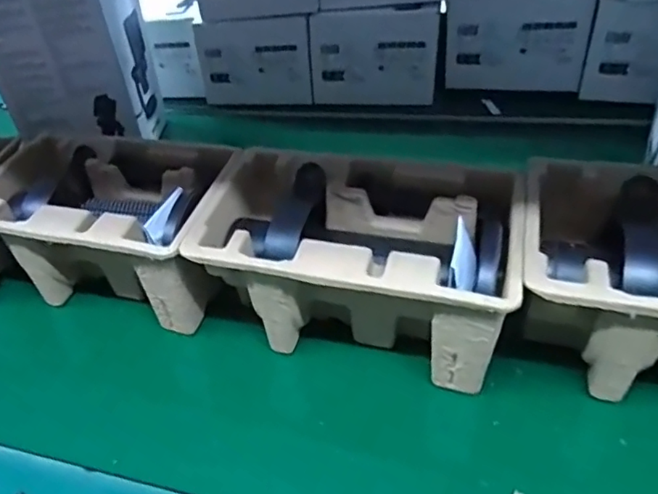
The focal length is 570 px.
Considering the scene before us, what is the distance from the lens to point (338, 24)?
2.226ft

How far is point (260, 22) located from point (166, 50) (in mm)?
150

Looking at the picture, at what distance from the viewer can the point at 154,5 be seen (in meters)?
0.907

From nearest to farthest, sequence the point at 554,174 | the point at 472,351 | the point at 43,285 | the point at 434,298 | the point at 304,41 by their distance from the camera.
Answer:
the point at 434,298
the point at 472,351
the point at 554,174
the point at 43,285
the point at 304,41

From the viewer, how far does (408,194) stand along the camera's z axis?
468 mm

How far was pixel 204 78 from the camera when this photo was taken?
747mm

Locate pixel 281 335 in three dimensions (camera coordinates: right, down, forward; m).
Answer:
(-0.038, 0.068, 0.442)

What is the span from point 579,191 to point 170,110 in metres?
0.534

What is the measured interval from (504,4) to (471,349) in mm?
478

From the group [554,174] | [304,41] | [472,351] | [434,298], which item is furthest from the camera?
[304,41]

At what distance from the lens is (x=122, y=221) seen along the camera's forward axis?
427mm

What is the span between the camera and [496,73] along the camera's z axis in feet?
2.386

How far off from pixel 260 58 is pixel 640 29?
0.417 metres

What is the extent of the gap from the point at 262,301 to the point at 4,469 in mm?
220

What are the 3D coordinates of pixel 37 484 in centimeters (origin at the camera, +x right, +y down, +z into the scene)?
(-20.2, 16.4, 38.0)

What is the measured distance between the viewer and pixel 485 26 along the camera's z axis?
0.712 m

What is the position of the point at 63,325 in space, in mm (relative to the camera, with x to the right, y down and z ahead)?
(-258, 76, 531)

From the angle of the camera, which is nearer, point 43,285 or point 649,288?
point 649,288

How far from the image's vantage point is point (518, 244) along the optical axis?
1.276ft

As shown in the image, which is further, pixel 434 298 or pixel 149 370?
pixel 149 370

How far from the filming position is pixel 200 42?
0.716m

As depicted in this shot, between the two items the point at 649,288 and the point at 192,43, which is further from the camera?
the point at 192,43

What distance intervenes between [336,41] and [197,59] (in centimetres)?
19.6
